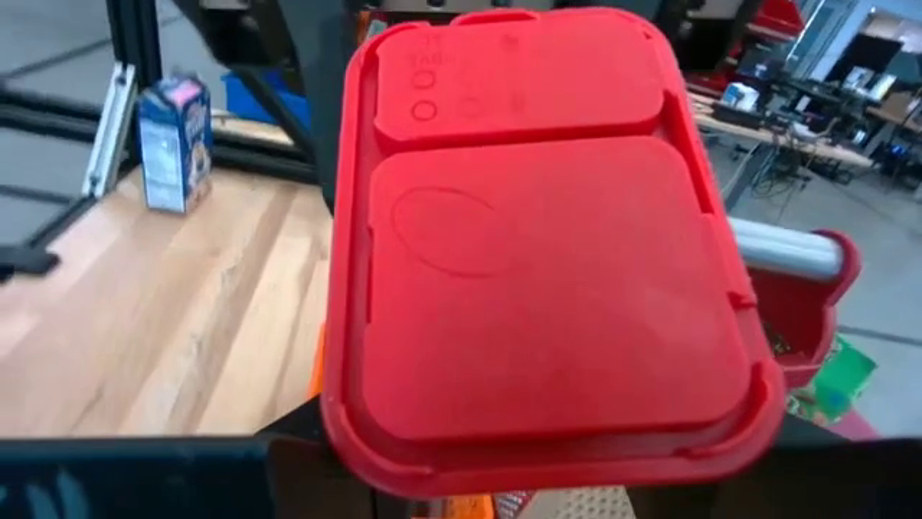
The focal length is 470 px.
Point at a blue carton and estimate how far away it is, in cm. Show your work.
Position in the image: (175, 103)
Opposite edges: (171, 78), (181, 212)
Size in pixels = √((181 − 171)² + (212 − 78)²) = 134 px
Real size ≈ 13.3 cm
Depth = focal length × real size ÷ size in pixels = 470 × 13.3 ÷ 134 = 46.6 cm
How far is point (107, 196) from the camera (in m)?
0.492
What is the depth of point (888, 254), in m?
3.540
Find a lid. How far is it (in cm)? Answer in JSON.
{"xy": [549, 361], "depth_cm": 4.9}
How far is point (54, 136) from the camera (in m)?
0.552
